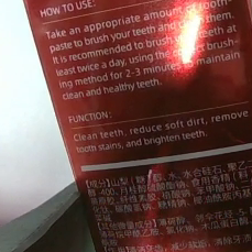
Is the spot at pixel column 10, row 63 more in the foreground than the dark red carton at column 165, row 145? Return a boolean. False
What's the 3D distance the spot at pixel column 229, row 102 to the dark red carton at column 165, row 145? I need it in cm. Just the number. 1.9
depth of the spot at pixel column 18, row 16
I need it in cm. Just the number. 15.8
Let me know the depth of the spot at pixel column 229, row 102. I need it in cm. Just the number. 10.2
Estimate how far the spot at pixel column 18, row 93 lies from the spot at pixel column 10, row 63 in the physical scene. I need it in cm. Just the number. 1.1
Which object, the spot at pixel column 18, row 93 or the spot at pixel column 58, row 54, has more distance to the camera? spot at pixel column 18, row 93
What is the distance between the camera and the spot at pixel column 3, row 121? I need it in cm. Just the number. 17.2
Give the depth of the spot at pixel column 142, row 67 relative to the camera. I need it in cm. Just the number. 10.5
